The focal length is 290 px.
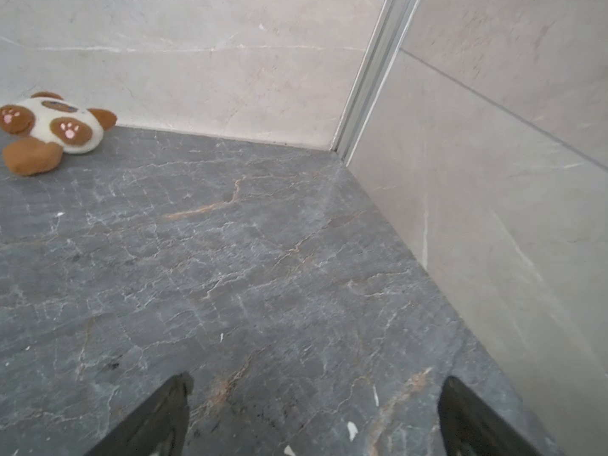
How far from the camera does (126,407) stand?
0.18 meters

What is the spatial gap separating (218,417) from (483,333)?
329mm

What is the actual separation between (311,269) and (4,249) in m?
0.24

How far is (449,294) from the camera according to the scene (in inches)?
15.35

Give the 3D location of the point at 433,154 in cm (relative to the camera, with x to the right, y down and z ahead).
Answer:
(19.1, -10.0, 40.5)

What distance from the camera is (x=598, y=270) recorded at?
25.8cm

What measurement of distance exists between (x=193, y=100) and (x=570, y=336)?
1.756 ft

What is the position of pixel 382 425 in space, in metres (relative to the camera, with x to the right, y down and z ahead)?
(0.059, 0.137, 0.210)

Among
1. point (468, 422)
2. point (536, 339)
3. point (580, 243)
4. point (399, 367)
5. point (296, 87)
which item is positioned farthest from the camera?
point (296, 87)

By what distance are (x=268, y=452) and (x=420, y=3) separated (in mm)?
539

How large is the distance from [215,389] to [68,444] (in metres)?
0.07

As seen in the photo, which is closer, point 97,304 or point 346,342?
point 97,304

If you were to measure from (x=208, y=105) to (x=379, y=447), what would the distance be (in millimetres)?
437

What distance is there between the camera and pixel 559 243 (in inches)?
11.13

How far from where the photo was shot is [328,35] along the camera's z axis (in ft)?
1.42

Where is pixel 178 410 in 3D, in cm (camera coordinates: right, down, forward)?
(-3.8, 5.2, 9.0)

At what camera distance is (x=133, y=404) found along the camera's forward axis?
0.587 feet

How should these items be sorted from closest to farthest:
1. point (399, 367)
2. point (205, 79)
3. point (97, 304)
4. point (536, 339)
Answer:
1. point (97, 304)
2. point (399, 367)
3. point (536, 339)
4. point (205, 79)

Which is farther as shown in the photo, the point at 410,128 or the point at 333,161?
the point at 333,161

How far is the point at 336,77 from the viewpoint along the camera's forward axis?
1.566 ft

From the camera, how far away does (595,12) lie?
0.25 m

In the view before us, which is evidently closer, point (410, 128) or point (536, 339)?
point (536, 339)

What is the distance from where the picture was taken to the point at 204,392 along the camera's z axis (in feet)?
0.64
